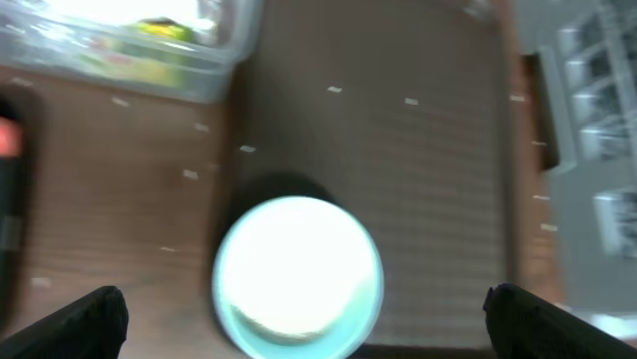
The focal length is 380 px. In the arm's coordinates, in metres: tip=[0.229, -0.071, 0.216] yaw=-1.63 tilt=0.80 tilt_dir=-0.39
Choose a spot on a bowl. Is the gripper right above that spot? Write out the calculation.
Bowl: at (296, 274)
Spot straight below the gripper: (219, 289)
Gap right in the picture ≈ 0.063 m
Gap up in the picture ≈ 0.011 m
Picture right, in the arm's axes = (cos(yaw), sin(yaw)) = (cos(-1.63), sin(-1.63)) = (-0.059, -0.998)
Picture up, in the arm's axes = (-sin(yaw), cos(yaw)) = (0.998, -0.059)
Move = gap right * picture right + gap up * picture up = 0.063 * (-0.059, -0.998) + 0.011 * (0.998, -0.059) = (0.007, -0.064) m
New position = tip + move = (0.229, -0.071) + (0.007, -0.064) = (0.236, -0.135) m
Length of the move = sqrt(0.007^2 + (-0.064)^2) = 0.064 m
Lined up (within 0.02 m)? 0.064 >= 0.02, so no
